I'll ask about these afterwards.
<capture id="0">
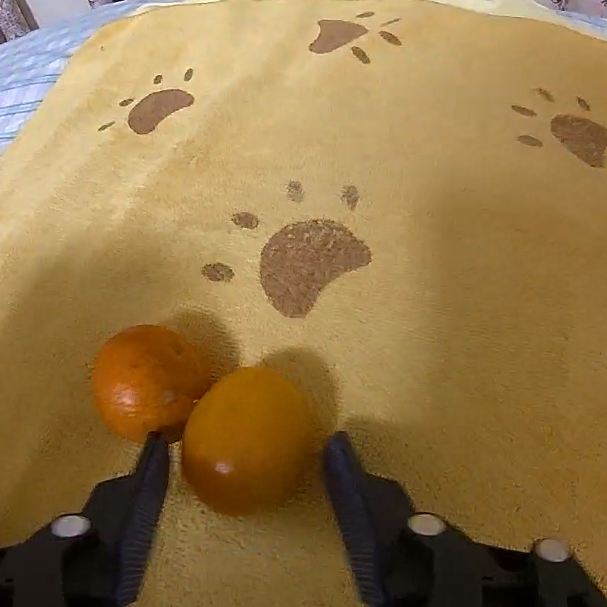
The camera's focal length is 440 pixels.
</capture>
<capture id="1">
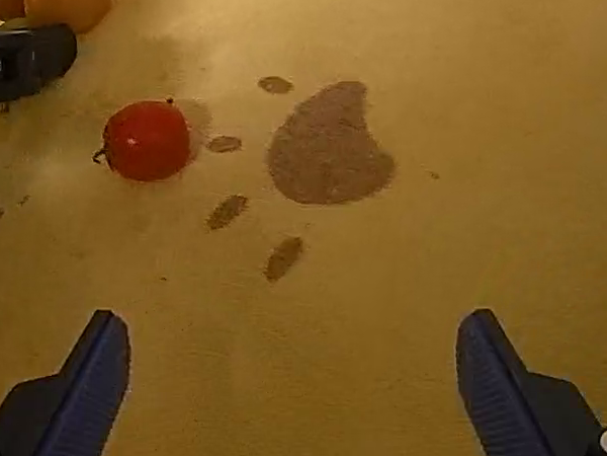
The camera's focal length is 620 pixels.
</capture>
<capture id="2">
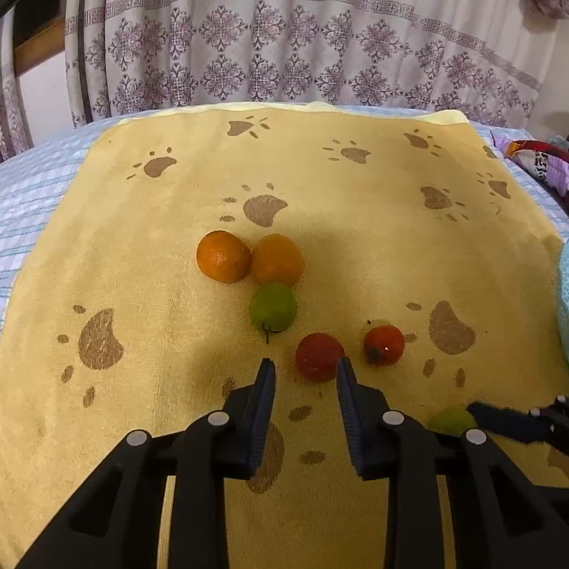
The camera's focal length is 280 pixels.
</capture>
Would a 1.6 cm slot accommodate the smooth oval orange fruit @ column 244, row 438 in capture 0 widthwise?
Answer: No.
